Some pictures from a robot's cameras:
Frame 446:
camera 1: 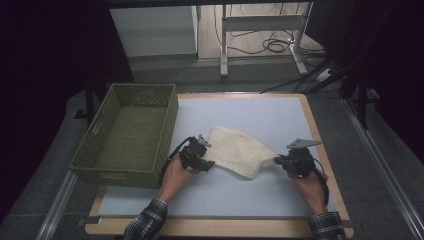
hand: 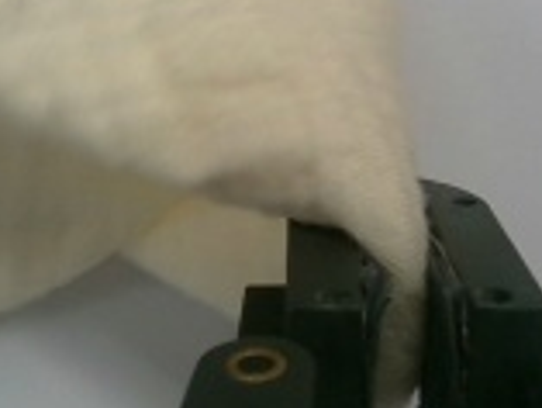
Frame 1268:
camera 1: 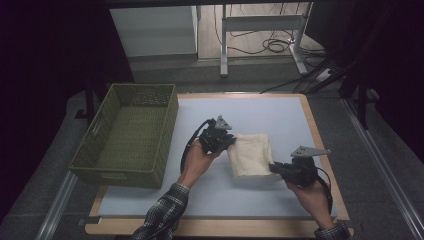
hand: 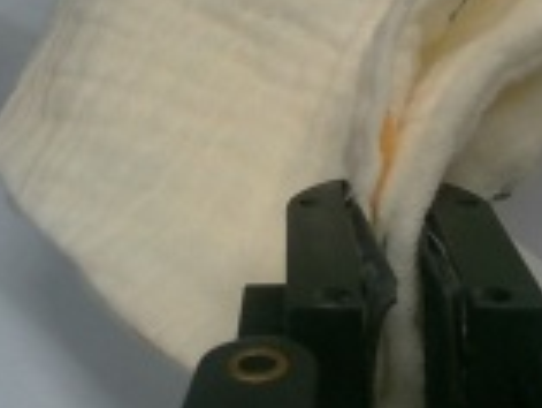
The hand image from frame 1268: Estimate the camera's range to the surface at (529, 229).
About 185 mm
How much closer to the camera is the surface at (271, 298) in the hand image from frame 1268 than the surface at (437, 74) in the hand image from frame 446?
77 mm
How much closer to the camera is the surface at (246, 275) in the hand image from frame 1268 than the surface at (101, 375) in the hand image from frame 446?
21 mm
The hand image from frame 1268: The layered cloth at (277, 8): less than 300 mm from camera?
Yes
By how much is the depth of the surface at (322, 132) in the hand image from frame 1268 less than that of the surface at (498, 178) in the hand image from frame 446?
30 mm
